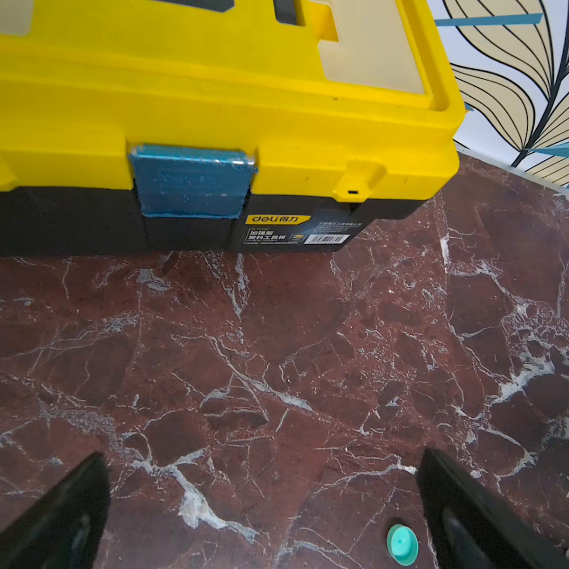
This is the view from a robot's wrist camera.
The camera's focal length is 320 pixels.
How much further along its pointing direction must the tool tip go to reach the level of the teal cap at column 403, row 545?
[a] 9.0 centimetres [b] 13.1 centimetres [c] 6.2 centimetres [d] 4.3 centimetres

[a]

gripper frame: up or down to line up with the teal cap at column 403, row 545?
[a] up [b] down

[b]

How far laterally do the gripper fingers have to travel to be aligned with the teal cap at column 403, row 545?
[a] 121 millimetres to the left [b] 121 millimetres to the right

[b]

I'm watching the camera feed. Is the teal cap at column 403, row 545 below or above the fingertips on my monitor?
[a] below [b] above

[a]

